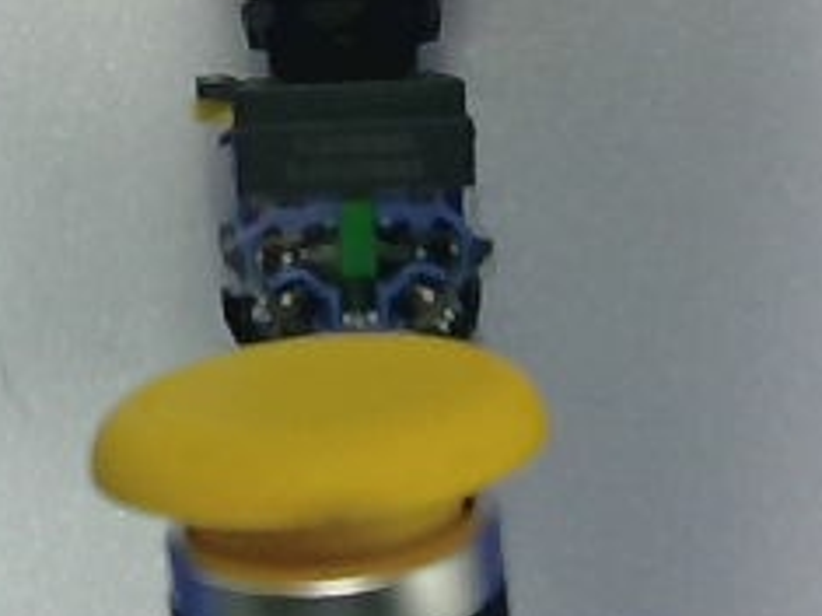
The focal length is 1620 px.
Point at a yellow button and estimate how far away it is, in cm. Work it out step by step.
Pixel: (313, 432)
Edges: (97, 460), (541, 401)
Size in pixels = sqrt((541 - 97)^2 + (460 - 401)^2) = 448 px
Actual size ≈ 4.1 cm
Depth = focal length * actual size / size in pixels = 1620 * 4.1 / 448 = 14.8 cm
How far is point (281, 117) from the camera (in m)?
0.234
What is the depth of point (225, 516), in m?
0.140
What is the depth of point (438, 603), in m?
0.142
